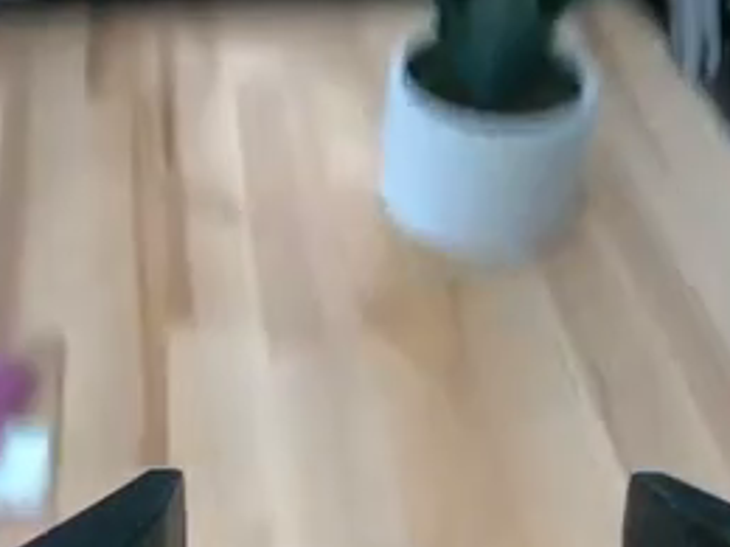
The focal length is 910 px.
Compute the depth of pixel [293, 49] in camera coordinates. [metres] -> 0.571m
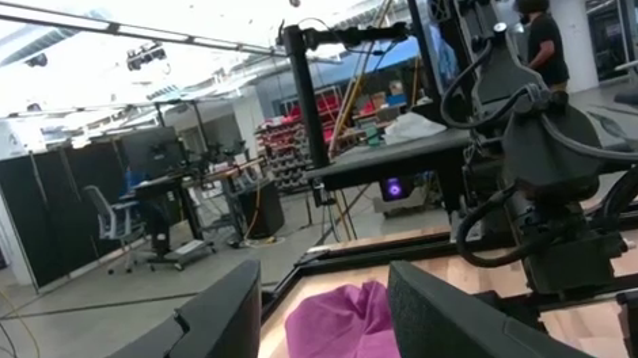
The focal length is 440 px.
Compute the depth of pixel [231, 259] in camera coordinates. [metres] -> 3.689m
